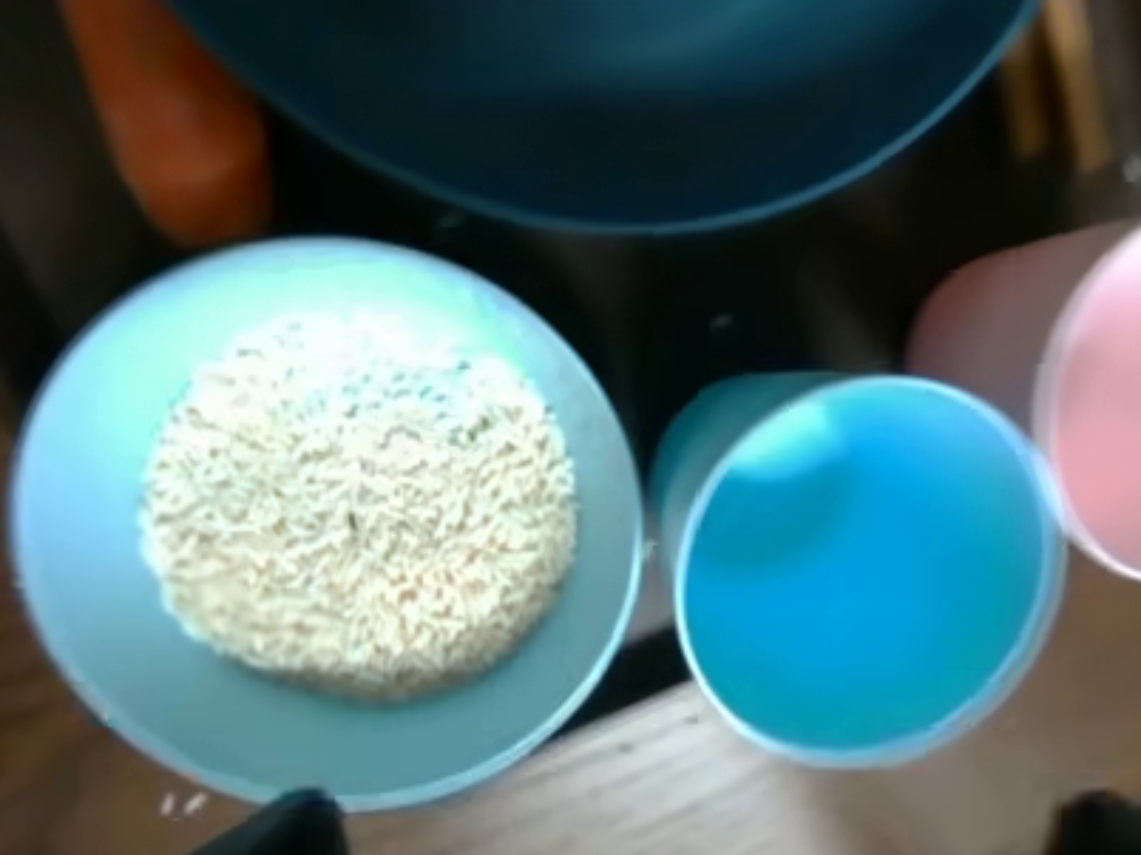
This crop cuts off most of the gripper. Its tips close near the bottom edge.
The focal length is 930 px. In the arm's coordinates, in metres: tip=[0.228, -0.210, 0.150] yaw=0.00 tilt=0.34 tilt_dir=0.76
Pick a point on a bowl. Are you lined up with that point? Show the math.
Bowl: at (89, 541)
Where the gripper would land: (565, 537)
Gap right in the image ~ -0.096 m
Gap up in the image ~ 0.007 m
Image right, in the arm's axes = (cos(yaw), sin(yaw)) = (cos(0.00), sin(0.00)) = (1.000, 0.000)
Image up, in the arm's axes = (-sin(yaw), cos(yaw)) = (0.000, 1.000)
Move = gap right * image right + gap up * image up = -0.096 * (1.000, 0.000) + 0.007 * (0.000, 1.000) = (-0.096, 0.007) m
New position = tip + move = (0.228, -0.210) + (-0.096, 0.007) = (0.132, -0.203) m
Distance to move = sqrt((-0.096)**2 + 0.007**2) = 0.096 m
Lined up (within 0.02 m)? 0.096 >= 0.02, so no
